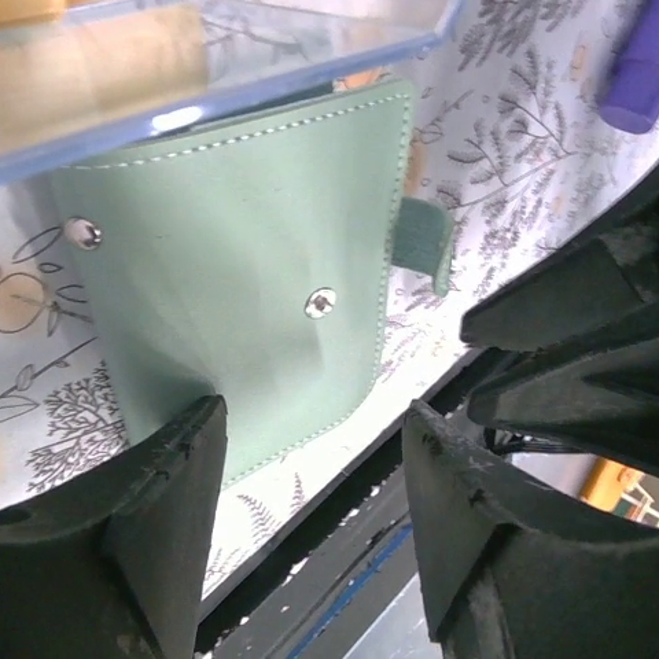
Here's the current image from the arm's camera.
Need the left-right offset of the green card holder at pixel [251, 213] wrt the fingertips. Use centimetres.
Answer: Left by 1.2 cm
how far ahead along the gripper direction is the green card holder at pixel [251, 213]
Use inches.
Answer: 0.8 in
